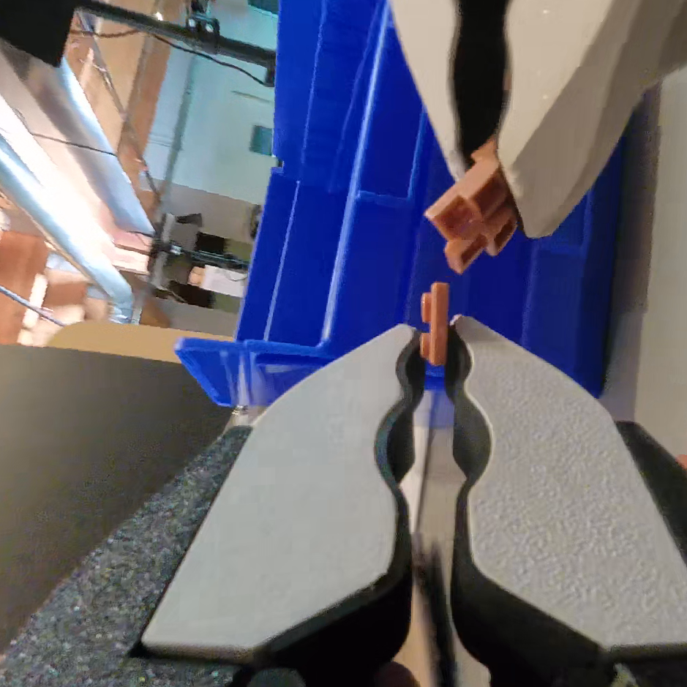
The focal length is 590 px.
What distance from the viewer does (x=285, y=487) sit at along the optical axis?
3.35 inches

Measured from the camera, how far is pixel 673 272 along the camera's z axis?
21.9 cm

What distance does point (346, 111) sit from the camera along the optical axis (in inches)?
16.30

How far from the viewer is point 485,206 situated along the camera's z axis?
4.85 inches

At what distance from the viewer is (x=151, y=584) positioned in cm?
7.3
